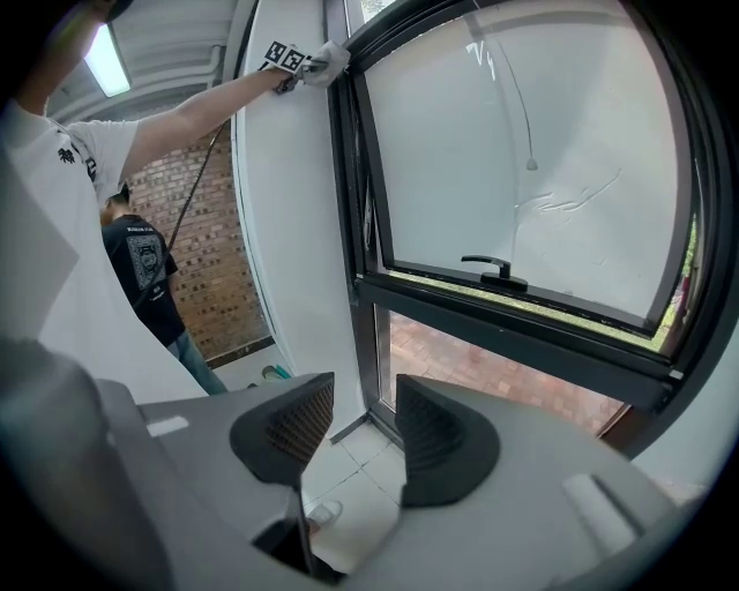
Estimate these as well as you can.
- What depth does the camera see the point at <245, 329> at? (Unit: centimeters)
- 141.8 centimeters
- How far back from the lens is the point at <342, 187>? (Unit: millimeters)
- 453 millimeters
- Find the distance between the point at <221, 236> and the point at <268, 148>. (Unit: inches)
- 48.3 inches
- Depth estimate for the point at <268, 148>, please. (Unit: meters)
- 0.325 meters
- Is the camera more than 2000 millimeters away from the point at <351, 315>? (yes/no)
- no
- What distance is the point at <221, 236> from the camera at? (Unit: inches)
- 44.1 inches
